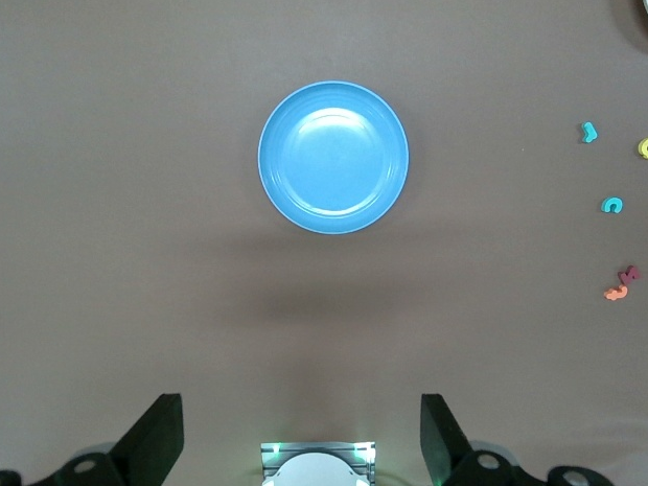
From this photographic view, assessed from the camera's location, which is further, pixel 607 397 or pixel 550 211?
pixel 607 397

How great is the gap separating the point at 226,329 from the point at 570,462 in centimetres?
62.8

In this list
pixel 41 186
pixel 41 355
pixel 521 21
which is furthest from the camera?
pixel 41 355

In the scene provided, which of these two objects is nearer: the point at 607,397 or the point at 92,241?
the point at 92,241

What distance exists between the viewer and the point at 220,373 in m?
0.643

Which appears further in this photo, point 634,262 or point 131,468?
point 634,262

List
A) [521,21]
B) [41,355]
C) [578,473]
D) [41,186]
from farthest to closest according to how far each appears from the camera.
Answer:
[41,355]
[41,186]
[521,21]
[578,473]

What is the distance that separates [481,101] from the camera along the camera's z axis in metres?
0.533

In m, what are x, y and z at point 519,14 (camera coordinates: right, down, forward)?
(0.246, -0.287, 0.505)

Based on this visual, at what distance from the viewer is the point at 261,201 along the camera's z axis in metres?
0.569

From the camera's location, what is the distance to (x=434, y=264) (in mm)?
591

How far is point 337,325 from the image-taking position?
2.027ft

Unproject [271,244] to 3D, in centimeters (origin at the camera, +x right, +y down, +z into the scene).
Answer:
(-7.6, 0.2, 58.5)

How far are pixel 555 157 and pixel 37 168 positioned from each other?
0.715m

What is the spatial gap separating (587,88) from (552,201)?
0.152 meters

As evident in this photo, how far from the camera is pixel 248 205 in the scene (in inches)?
22.49

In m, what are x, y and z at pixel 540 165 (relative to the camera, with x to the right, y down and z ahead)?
(0.299, -0.107, 0.553)

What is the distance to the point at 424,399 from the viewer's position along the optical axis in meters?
0.145

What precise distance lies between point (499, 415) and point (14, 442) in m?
0.817

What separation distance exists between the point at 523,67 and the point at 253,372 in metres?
0.583

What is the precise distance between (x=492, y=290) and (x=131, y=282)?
0.540 m

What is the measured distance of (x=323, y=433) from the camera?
67.2 centimetres

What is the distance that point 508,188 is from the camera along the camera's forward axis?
56.2 centimetres
